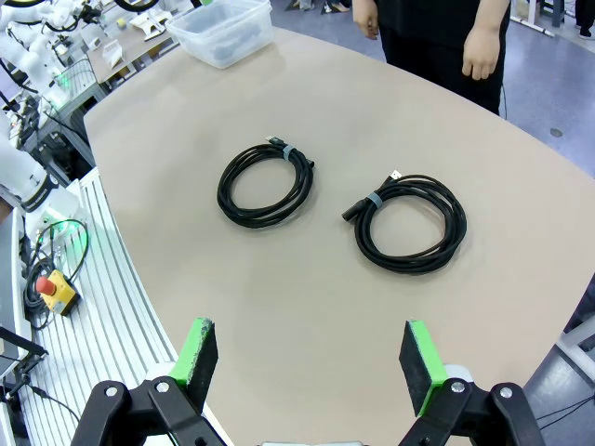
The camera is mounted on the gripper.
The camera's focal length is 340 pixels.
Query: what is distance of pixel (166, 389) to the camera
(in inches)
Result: Somewhere near 3.4 in.
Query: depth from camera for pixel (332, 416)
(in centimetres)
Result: Roughly 30.9 cm.
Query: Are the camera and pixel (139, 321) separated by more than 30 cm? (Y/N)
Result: Y
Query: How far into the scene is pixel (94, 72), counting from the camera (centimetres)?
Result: Roughly 158.3 cm.
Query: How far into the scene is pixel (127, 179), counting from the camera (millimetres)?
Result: Somewhere near 608 mm.
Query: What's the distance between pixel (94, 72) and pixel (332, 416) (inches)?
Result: I'd say 83.5 in.
